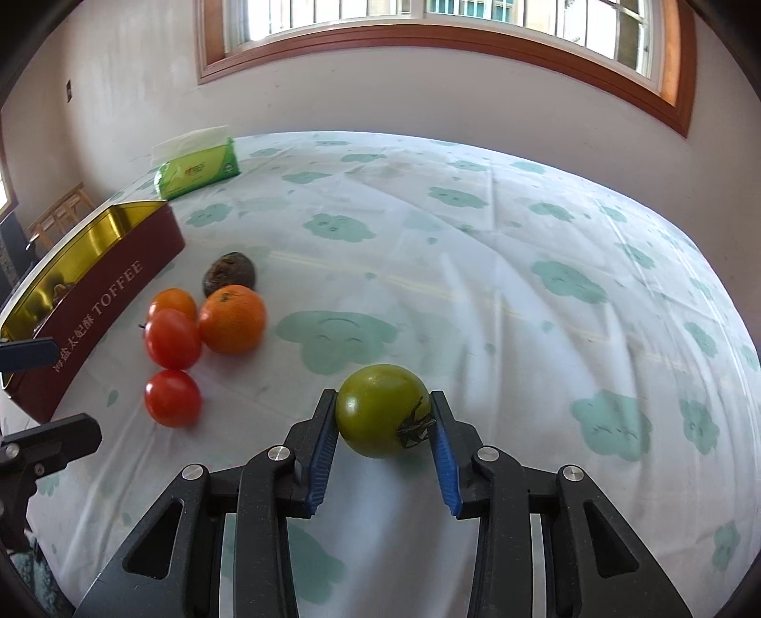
If claim one is that the small red tomato seen at column 172, row 395 is narrower than the green tissue pack and claim two is that the small red tomato seen at column 172, row 395 is wider than the green tissue pack, which is accurate, claim two or claim one? Answer: claim one
If the green tissue pack must leave the photo by the nearest side, which way does it travel, left or right? Answer: left
Which of the small red tomato seen at column 172, row 395 or the green tissue pack would a wiper moving downward from the image's top border reach sooner? Answer: the green tissue pack
Cutting away the image from the top down, is the small red tomato seen at column 172, row 395 gone before the green tissue pack? Answer: no
If a slot were cut just big enough for the small red tomato seen at column 172, row 395 to pass through lying flat, could the green tissue pack also pass through it? Answer: no
If the small red tomato seen at column 172, row 395 drifted to the left in the image and the green tomato seen at column 384, row 417 didn't move, would the two get closer horizontally? Answer: no
